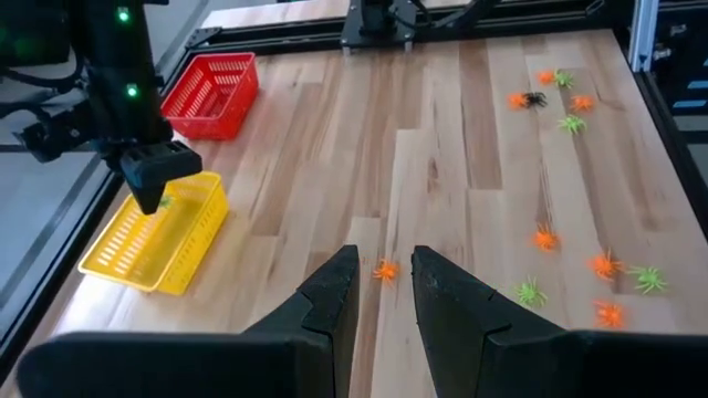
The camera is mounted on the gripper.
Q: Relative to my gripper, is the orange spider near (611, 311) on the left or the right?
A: right
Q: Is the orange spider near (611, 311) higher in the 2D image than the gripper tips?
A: no
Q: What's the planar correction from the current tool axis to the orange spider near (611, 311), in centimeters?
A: 22.6 centimeters right, 15.2 centimeters down
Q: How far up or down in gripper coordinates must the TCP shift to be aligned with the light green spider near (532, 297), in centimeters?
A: 15.1 centimeters down
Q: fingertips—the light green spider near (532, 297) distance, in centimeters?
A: 29.8 centimeters
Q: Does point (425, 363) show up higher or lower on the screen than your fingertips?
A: lower
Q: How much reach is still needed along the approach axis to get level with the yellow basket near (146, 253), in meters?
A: 0.306 meters
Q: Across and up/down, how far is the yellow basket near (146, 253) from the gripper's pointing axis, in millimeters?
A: 278 millimeters left, 161 millimeters down
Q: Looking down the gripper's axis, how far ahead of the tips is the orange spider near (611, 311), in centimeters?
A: 17.9 centimeters
